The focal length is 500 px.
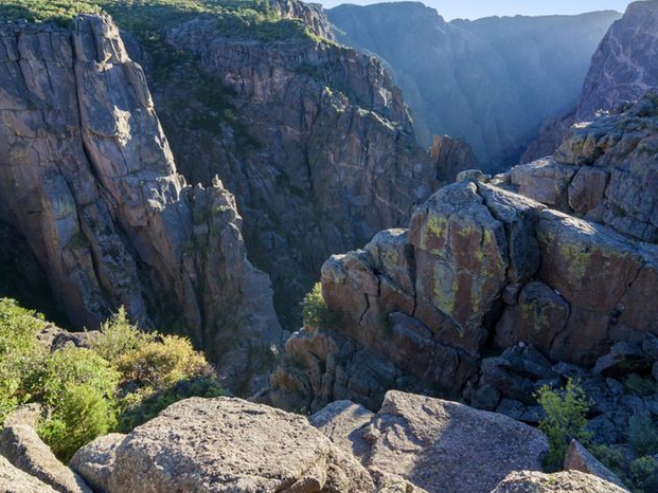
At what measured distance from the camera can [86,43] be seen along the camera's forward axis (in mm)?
41781

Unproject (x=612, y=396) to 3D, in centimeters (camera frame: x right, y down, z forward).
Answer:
(937, 495, 1644)

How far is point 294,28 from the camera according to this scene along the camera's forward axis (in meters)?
66.0

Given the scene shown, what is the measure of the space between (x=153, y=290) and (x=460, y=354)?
31825mm

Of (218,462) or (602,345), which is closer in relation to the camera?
(218,462)

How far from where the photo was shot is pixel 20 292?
4063cm

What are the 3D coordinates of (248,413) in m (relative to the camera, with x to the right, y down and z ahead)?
(-1.40, 2.90, 8.71)

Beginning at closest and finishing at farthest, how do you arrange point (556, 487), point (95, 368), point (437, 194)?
point (556, 487) → point (95, 368) → point (437, 194)

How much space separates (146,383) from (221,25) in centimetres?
5899

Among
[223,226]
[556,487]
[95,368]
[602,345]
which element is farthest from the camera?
[223,226]

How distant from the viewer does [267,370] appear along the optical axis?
3941 centimetres

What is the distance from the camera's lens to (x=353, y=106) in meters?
63.6

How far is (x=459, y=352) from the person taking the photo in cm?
2164

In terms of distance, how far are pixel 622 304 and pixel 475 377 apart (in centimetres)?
648

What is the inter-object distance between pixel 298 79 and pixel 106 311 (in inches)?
1466

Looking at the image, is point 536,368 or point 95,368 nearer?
point 95,368

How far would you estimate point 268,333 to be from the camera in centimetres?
4198

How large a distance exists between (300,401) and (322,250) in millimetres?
35151

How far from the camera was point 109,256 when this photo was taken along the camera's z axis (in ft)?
135

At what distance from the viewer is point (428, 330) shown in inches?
880

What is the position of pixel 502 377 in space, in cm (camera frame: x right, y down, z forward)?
(679, 511, 1950)

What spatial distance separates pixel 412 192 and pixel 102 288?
122 feet

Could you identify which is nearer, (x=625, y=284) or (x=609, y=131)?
(x=625, y=284)
